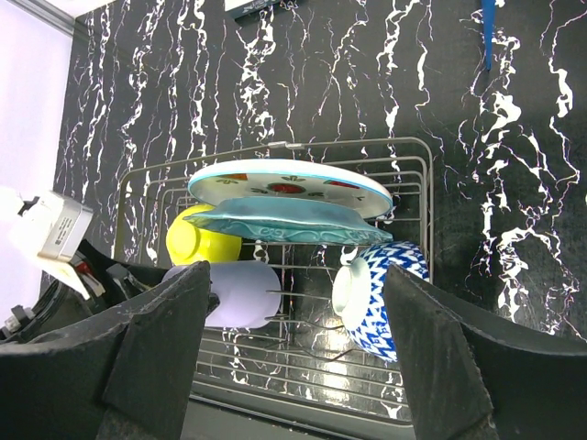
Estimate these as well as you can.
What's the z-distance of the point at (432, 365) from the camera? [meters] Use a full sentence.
The point at (432, 365) sits 0.094 meters from the camera.
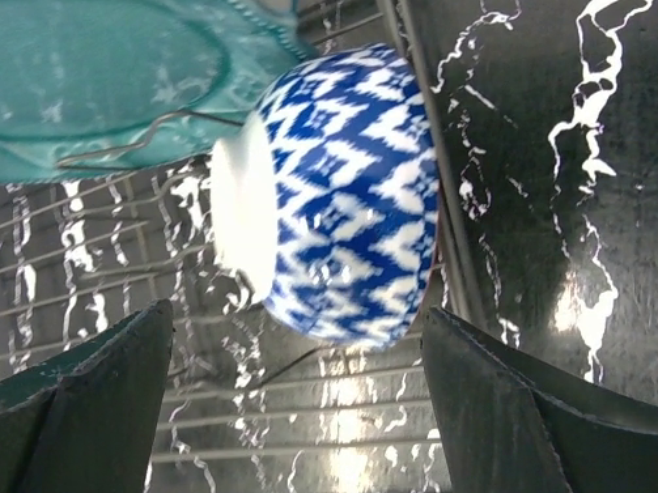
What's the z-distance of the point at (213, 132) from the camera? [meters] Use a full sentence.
The point at (213, 132) sits 0.278 meters from the camera.
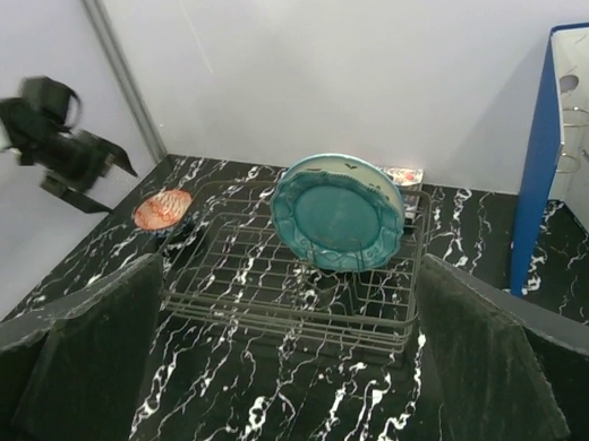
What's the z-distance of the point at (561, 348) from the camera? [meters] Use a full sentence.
The point at (561, 348) sits 0.073 meters from the camera.
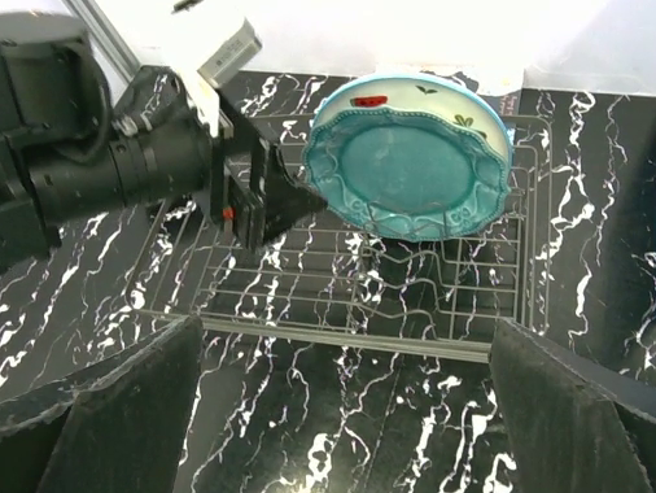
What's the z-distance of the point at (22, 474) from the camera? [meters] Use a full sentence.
The point at (22, 474) sits 0.069 meters from the camera.
